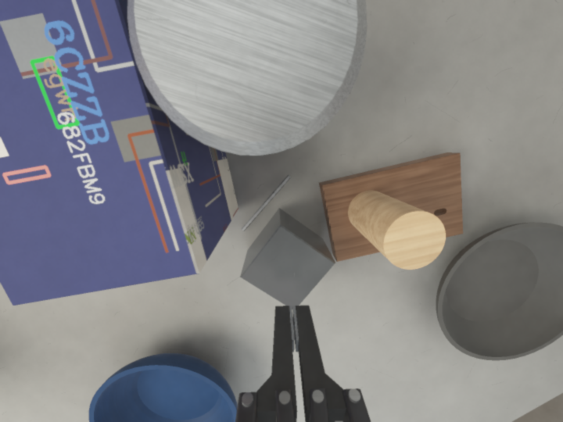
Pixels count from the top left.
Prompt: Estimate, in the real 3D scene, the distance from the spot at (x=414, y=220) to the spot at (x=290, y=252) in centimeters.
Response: 8

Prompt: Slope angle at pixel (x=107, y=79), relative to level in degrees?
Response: 0

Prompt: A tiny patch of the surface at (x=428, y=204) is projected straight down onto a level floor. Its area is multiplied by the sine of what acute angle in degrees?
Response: 90

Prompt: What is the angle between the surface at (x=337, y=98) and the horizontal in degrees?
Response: 44

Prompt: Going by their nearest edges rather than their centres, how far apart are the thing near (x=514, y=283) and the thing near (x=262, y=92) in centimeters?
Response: 16

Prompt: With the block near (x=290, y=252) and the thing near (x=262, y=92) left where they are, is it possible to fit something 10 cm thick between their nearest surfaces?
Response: No.

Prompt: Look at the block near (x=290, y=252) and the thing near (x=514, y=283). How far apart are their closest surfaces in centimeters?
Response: 10

